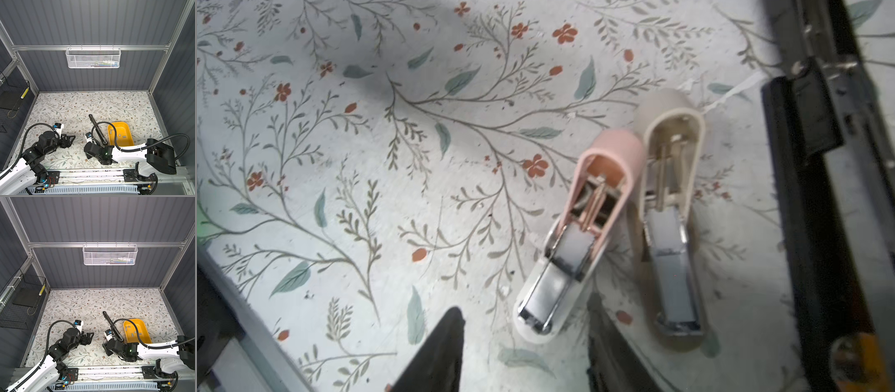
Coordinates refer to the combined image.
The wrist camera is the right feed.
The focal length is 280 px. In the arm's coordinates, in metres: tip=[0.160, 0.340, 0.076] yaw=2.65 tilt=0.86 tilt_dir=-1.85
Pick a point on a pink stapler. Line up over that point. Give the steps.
Pink stapler: at (573, 249)
Going straight down, the gripper lands at: (546, 307)
Error right in the image ≈ 0.014 m
Error up in the image ≈ 0.026 m
Image right, in the arm's axes = (cos(yaw), sin(yaw)) = (cos(2.65), sin(2.65)) = (-0.882, 0.472)
Image up, in the arm's axes = (-sin(yaw), cos(yaw)) = (-0.472, -0.882)
Move = error right · image right + error up · image up = 0.014 · (-0.882, 0.472) + 0.026 · (-0.472, -0.882) = (-0.025, -0.016) m
New position = tip + move = (0.160, 0.340) + (-0.025, -0.016) = (0.135, 0.324) m
Distance to move = √((-0.025)² + (-0.016)²) = 0.030 m
Lined up to begin with (within 0.02 m)? 0.030 ≥ 0.02, so no
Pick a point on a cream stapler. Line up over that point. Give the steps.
Cream stapler: at (670, 223)
Going straight down, the gripper lands at: (546, 307)
Error right in the image ≈ 0.062 m
Error up in the image ≈ 0.035 m
Image right, in the arm's axes = (cos(yaw), sin(yaw)) = (cos(2.65), sin(2.65)) = (-0.882, 0.472)
Image up, in the arm's axes = (-sin(yaw), cos(yaw)) = (-0.472, -0.882)
Move = error right · image right + error up · image up = 0.062 · (-0.882, 0.472) + 0.035 · (-0.472, -0.882) = (-0.071, -0.002) m
New position = tip + move = (0.160, 0.340) + (-0.071, -0.002) = (0.089, 0.338) m
Distance to move = √((-0.071)² + (-0.002)²) = 0.071 m
Lined up to begin with (within 0.02 m)? 0.071 ≥ 0.02, so no
